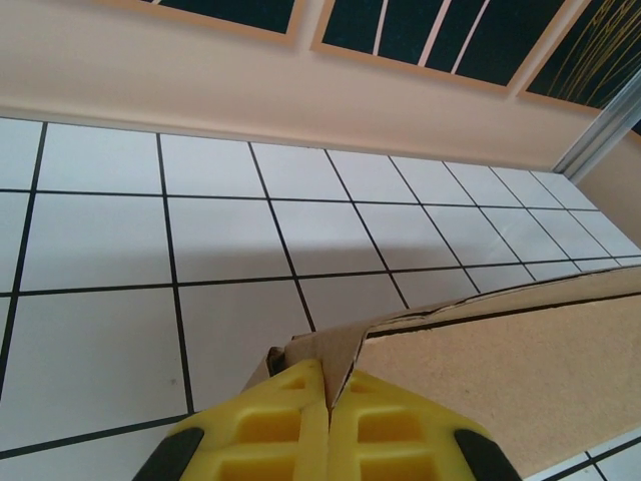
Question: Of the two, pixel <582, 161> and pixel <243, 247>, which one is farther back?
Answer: Pixel <582, 161>.

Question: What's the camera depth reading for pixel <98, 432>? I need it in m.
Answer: 0.221 m.

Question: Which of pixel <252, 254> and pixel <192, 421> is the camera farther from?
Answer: Pixel <252, 254>.

